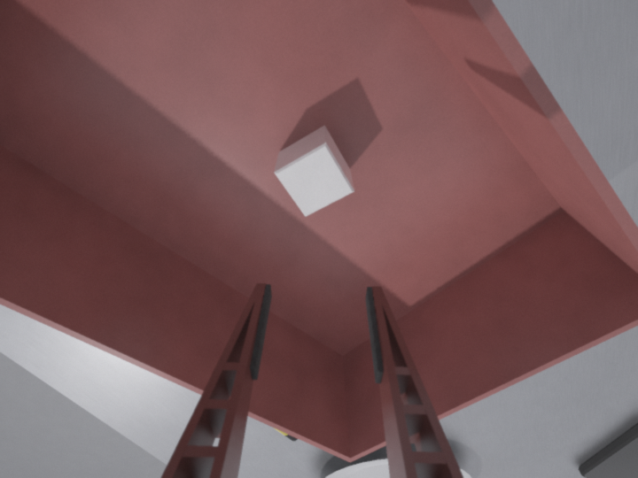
### Which is nearest the camera out of the block at pixel (314, 172) and the bin at pixel (206, 216)?
the block

### I want to know how far point (120, 296) is from the camera.
16.3 centimeters

### Please tell me the depth of point (361, 319) as seen from the camera.
23.8 centimeters

### am i right that point (172, 136) is further from camera than point (554, 154)
Return a boolean.
true

### How far from the camera would you say point (471, 66) is?
12.3 centimeters

### How much more depth does point (435, 303) have than point (482, 31)?
13.5 centimeters

